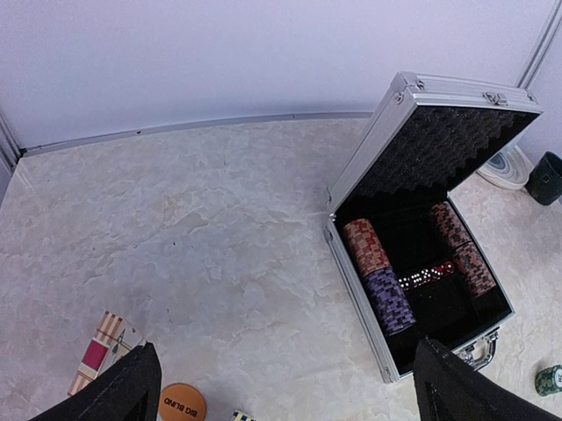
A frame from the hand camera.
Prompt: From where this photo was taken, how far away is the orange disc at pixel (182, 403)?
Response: ~25.4 cm

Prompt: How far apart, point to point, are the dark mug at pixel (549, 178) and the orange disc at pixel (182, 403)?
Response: ~70.5 cm

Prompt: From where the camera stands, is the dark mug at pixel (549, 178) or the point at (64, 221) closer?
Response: the point at (64, 221)

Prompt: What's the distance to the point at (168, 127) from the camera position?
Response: ~50.2 cm

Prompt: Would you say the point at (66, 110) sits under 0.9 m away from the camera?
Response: yes

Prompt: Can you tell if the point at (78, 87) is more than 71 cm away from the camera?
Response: no

